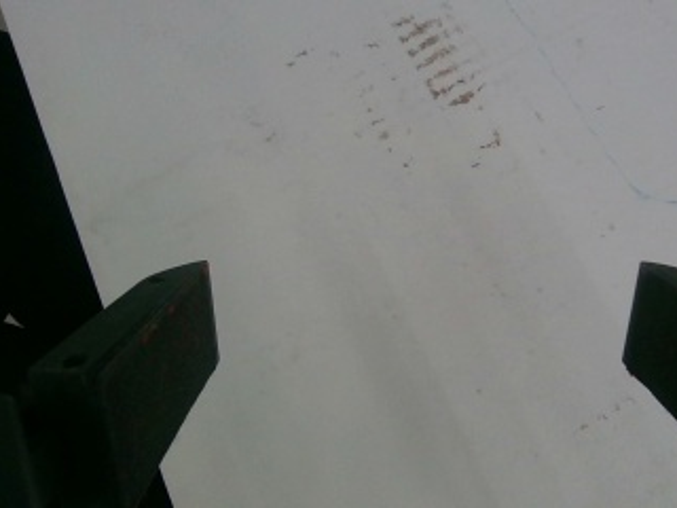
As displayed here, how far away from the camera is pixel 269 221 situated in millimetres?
268

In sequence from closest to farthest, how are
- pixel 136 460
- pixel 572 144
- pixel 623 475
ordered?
pixel 136 460 < pixel 623 475 < pixel 572 144

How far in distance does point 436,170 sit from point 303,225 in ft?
0.278

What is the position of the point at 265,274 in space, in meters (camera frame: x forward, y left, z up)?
(0.261, 0.040, -0.011)

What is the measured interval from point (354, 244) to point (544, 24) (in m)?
0.192

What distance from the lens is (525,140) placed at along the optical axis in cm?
26.9

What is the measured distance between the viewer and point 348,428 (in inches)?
9.42

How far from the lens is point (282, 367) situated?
0.817ft

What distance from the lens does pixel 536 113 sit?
0.273 metres

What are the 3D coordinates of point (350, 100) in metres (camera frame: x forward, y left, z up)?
(0.283, -0.008, 0.094)

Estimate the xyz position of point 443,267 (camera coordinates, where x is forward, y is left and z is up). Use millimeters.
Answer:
(255, -59, -8)

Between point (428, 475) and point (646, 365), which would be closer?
point (646, 365)

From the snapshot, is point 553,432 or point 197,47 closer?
point 553,432

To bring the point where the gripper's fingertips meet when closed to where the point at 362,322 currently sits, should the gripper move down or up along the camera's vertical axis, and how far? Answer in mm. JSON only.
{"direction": "down", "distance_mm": 31}

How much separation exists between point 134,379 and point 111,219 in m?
0.235

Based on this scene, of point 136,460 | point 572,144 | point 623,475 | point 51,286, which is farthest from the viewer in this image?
point 51,286

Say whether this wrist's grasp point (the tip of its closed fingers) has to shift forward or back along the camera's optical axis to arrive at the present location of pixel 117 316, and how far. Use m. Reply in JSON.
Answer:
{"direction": "back", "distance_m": 0.037}

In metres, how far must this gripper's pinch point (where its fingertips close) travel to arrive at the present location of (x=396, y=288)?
0.144

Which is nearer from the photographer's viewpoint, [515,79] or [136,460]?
[136,460]

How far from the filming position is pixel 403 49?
28.8cm

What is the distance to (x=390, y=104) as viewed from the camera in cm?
28.0

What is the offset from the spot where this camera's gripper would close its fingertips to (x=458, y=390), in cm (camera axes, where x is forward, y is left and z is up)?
(12.8, -4.5, -6.6)

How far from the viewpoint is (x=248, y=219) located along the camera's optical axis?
269mm

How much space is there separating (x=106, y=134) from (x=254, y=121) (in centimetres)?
8.9

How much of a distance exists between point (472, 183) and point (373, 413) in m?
0.141

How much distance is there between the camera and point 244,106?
0.940 feet

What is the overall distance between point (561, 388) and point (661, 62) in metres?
0.216
